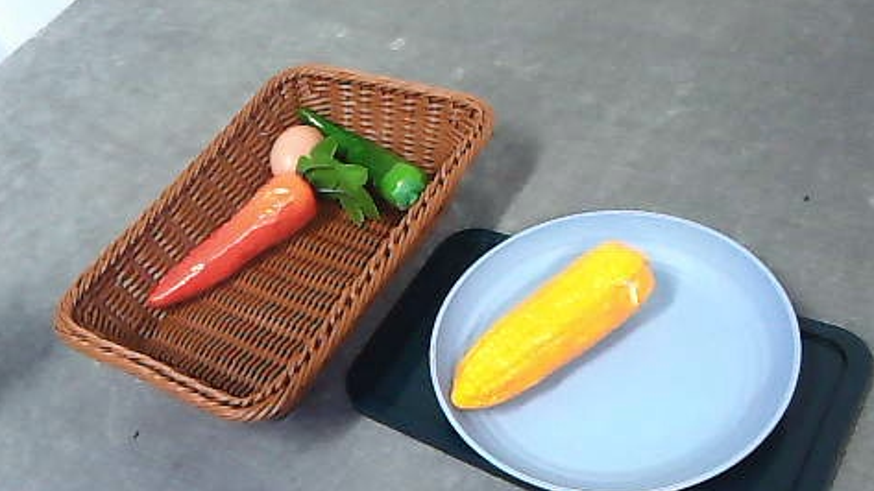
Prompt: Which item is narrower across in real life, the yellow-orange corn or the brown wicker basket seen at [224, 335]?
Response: yellow-orange corn

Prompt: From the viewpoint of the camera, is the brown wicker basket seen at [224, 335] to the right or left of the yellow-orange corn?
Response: left

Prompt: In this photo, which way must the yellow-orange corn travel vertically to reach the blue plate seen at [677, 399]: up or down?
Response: down

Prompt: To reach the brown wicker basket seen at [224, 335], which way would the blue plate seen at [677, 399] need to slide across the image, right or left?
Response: left

